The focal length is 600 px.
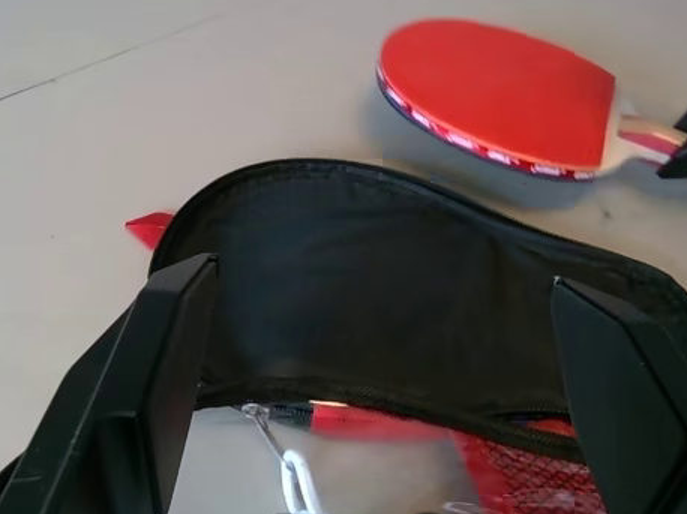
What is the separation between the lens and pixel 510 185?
0.371 m

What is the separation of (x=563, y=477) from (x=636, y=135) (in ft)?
0.736

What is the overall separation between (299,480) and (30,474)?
0.568 feet

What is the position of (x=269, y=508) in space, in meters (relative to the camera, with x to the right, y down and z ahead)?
(-0.028, 0.096, 0.223)

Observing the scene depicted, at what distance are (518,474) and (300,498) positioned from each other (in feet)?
0.280

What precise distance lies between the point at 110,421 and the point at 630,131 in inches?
14.25

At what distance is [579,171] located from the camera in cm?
32.9

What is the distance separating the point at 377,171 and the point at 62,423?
279 millimetres

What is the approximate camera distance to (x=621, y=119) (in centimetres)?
37.0

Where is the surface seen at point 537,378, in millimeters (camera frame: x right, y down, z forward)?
(86, 54, 264)

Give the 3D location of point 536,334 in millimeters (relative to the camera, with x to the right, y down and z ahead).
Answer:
(91, 37, 282)

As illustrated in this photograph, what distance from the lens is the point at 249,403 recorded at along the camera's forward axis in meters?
0.239

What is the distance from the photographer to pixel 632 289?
30.8cm

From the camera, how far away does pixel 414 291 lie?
11.53 inches

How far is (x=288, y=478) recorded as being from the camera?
9.06 inches

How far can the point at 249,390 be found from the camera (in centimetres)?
24.0

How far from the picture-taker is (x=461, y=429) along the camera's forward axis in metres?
0.236
